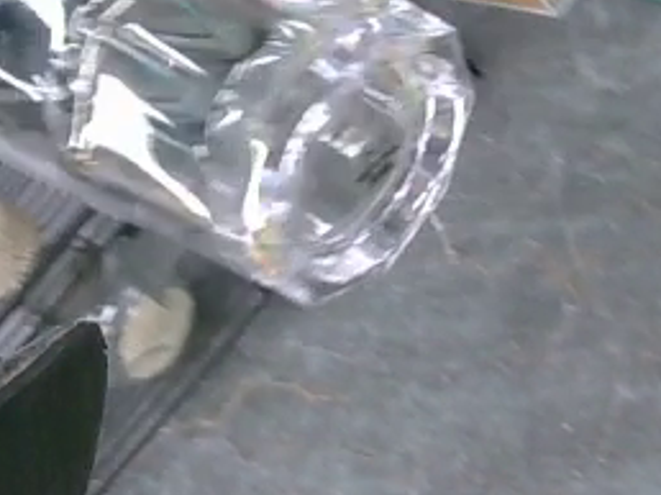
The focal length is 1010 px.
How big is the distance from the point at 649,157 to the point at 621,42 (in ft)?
0.300

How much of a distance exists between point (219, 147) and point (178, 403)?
0.607 m

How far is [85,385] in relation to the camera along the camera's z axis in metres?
0.145

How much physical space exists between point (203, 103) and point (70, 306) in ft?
1.819

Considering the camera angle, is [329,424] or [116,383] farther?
[116,383]

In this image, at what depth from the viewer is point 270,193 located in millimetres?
143

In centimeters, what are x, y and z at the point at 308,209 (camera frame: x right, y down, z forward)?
(-0.3, -0.6, 14.6)

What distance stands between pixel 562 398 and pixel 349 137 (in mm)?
425

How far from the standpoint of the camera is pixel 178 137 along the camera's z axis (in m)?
0.146

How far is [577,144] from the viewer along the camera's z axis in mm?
606

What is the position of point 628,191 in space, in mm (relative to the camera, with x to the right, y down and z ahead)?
(173, -33, 570)

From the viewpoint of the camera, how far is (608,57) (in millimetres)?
621

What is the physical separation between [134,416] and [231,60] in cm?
64.1

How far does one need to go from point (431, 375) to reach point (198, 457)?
0.188m

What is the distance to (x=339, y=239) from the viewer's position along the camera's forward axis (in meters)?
0.150

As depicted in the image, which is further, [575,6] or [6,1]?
[575,6]

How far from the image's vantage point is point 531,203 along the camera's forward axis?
0.610 metres

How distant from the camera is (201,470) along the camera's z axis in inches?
27.13

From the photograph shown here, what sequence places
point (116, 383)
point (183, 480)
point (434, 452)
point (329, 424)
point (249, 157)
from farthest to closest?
point (116, 383) → point (183, 480) → point (329, 424) → point (434, 452) → point (249, 157)

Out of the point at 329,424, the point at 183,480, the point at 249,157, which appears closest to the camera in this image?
the point at 249,157

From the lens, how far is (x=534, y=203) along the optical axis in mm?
608

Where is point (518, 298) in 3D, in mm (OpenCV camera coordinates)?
(112, 30, 586)
